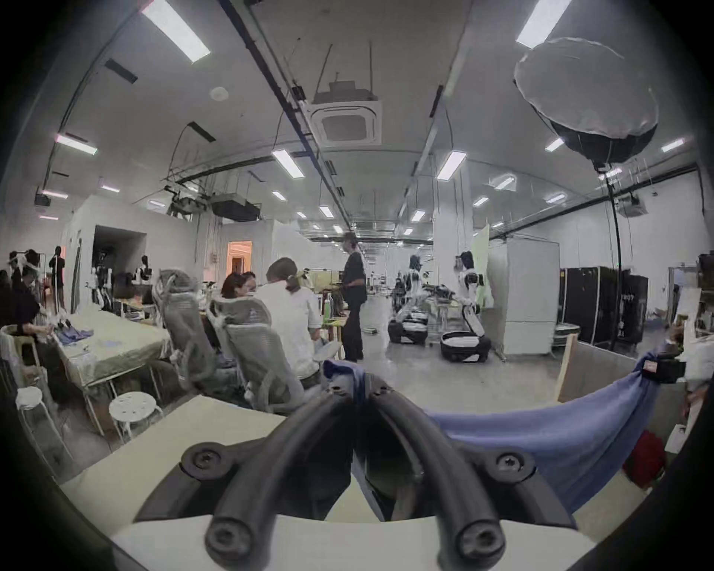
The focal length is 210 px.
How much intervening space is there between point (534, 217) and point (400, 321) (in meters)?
6.917

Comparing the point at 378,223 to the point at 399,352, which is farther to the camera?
the point at 378,223

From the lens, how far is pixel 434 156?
543.0cm

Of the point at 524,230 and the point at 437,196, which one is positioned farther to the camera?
the point at 524,230

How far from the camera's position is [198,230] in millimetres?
5906

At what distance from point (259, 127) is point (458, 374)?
22.034 feet

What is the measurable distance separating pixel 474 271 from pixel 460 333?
0.907 metres

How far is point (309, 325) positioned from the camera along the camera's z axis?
125.5cm

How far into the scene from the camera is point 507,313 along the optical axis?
2504mm

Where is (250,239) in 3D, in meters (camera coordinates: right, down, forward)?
(-3.609, -1.572, 6.467)

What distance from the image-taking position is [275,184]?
6.730m

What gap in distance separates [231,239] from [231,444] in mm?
7515

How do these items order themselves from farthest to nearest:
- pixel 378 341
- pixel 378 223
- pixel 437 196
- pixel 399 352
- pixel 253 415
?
pixel 378 223, pixel 437 196, pixel 378 341, pixel 399 352, pixel 253 415

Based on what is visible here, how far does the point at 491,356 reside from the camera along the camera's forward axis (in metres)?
2.690

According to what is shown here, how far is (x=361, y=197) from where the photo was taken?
818.5 cm

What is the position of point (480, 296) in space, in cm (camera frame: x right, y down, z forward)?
(202.7, 17.1, 312.2)

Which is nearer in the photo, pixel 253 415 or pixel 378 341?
pixel 253 415

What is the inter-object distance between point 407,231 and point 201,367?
7.768 meters

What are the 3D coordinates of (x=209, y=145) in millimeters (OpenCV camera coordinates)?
(-4518, -4292, 4435)

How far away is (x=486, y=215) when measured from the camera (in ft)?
20.615

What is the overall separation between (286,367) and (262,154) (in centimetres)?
644.5

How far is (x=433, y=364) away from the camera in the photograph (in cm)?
262.0

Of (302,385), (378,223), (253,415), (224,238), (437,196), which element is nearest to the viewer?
(253,415)
